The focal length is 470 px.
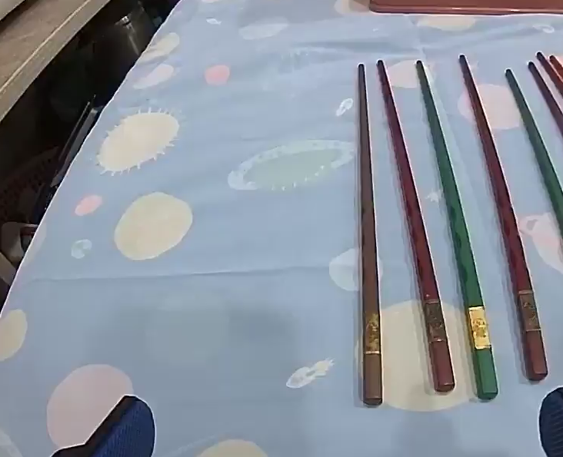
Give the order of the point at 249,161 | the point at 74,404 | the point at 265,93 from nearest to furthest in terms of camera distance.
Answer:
the point at 74,404, the point at 249,161, the point at 265,93

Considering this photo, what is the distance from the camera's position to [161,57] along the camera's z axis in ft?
1.315

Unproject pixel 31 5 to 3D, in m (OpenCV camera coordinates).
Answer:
(-0.303, -0.264, 0.461)

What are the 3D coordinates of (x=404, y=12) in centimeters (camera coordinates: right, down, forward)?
(10.0, -18.8, 36.8)

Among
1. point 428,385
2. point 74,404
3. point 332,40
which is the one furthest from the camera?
point 332,40

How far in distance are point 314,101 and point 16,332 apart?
235 mm

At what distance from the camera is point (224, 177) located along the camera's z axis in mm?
276

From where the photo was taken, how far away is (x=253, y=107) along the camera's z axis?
31.6cm

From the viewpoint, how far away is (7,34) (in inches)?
16.02

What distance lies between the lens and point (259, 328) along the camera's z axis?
207 millimetres

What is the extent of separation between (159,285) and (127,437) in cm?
13.9

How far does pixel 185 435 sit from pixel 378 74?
0.842ft

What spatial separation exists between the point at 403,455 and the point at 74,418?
149 mm

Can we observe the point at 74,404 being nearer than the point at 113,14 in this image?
Yes

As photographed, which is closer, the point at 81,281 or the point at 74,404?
the point at 74,404

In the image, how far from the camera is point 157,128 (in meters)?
0.326

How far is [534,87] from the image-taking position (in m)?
0.276

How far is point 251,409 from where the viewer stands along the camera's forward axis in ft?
0.597

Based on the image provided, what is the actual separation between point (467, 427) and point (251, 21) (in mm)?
382

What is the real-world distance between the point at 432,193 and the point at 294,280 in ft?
0.277

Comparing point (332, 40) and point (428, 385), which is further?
point (332, 40)

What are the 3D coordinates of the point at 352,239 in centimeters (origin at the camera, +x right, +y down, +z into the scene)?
(3.4, 0.5, 22.7)

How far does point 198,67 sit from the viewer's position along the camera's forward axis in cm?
37.2
